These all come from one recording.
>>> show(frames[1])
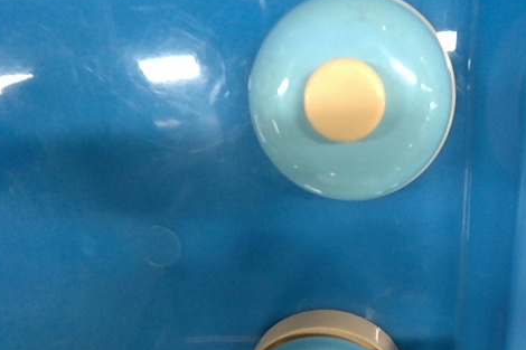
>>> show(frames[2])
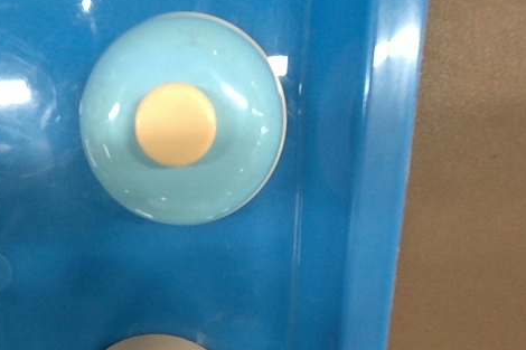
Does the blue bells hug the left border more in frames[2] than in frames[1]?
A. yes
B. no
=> A
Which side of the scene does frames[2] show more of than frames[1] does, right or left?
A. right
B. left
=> A
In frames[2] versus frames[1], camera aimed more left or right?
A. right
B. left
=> A
